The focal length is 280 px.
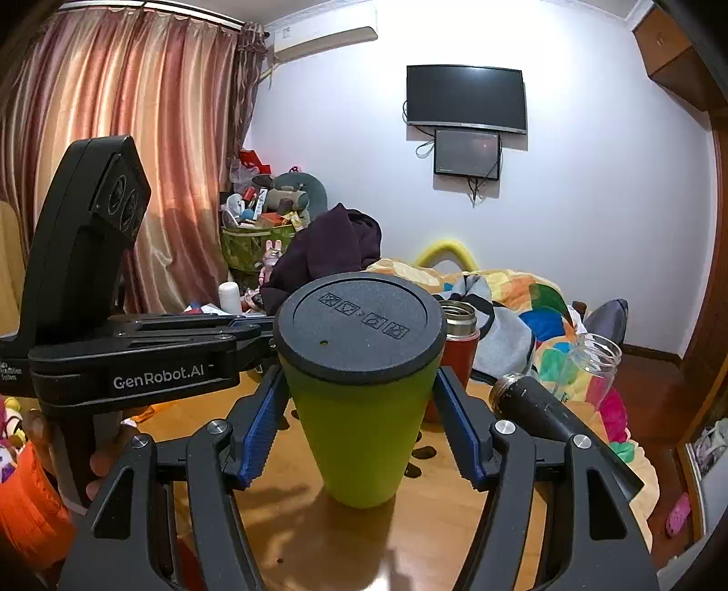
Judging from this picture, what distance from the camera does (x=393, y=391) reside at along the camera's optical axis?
8.4cm

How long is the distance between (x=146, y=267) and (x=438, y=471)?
1834 mm

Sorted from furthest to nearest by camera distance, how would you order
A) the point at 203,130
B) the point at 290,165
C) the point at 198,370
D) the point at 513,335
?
1. the point at 290,165
2. the point at 203,130
3. the point at 513,335
4. the point at 198,370

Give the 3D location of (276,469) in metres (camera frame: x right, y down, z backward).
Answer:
(-0.075, 0.156, -0.220)

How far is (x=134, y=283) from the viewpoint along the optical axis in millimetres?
1323

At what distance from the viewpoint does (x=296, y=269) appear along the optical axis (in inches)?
42.41

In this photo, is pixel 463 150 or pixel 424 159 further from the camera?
pixel 424 159

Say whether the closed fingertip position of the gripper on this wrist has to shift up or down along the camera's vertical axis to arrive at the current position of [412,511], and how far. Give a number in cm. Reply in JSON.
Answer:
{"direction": "down", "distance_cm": 13.6}

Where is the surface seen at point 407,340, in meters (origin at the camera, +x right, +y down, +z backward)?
(0.016, 0.013, -0.090)

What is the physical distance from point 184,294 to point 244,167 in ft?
3.56

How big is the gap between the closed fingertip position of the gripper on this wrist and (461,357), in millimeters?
163

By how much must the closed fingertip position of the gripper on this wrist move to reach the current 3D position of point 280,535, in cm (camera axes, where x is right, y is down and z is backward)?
(-6.0, 14.3, -2.5)

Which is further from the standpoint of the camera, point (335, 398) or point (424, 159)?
point (424, 159)

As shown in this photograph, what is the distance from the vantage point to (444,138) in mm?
1431

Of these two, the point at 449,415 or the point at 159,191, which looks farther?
the point at 159,191

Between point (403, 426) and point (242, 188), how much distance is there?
2257mm

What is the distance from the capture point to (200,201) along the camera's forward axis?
1628 millimetres

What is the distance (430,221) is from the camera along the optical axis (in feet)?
5.69

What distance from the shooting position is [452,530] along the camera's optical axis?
0.521 ft

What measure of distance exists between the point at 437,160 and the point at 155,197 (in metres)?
1.78

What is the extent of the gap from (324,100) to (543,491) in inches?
90.02

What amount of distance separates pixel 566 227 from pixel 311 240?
150.8cm

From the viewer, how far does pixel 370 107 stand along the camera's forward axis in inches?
62.27

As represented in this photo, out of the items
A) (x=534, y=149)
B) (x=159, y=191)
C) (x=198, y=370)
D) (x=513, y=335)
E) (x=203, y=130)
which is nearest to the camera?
(x=198, y=370)

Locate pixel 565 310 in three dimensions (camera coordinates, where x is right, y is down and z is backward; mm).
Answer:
(689, 30, -746)

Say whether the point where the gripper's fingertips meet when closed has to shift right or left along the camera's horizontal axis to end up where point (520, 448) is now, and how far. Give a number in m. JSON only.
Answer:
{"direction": "right", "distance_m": 0.046}

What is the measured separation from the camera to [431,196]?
1.67 metres
